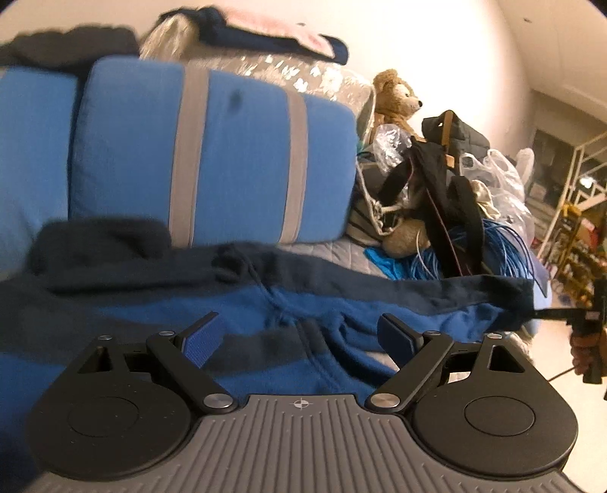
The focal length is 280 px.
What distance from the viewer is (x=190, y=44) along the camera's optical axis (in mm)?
394

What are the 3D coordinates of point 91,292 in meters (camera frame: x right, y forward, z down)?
(-0.246, 0.261, 0.045)

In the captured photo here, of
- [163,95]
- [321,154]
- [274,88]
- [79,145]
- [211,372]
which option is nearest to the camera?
[211,372]

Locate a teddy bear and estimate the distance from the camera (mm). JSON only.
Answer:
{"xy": [397, 101], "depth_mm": 765}

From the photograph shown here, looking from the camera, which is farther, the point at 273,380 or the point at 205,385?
the point at 273,380

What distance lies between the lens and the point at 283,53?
48.9 centimetres

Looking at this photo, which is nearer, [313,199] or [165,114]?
[165,114]

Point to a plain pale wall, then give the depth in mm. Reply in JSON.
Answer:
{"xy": [436, 42], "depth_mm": 921}

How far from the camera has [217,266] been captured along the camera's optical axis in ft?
1.294

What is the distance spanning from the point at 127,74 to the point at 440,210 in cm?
64.9

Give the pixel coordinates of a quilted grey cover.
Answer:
(323, 248)

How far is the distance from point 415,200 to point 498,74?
174.7 cm

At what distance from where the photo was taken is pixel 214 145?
1.311ft

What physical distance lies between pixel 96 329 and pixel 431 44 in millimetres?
1471

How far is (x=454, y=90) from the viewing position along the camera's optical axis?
45.18 inches

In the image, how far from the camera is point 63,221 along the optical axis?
26.9 cm

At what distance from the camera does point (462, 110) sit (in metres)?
1.270

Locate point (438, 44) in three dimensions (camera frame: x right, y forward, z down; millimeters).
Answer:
(639, 935, -978)

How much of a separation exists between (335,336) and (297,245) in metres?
0.291

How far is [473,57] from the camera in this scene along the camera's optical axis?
109.5 centimetres
